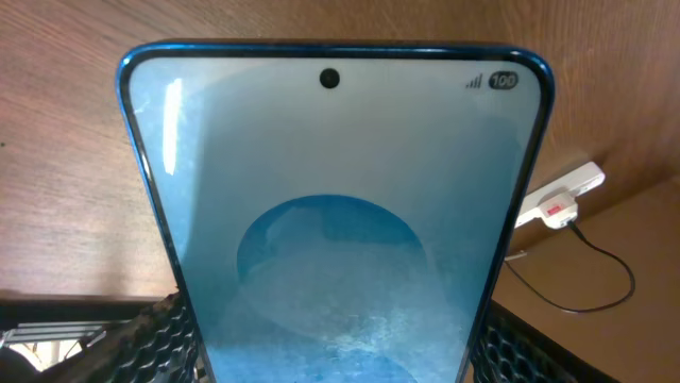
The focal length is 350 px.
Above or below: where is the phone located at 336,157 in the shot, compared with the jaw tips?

Above

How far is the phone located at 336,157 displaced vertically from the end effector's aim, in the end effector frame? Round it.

Up by 0.05 m

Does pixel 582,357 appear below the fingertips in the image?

Yes

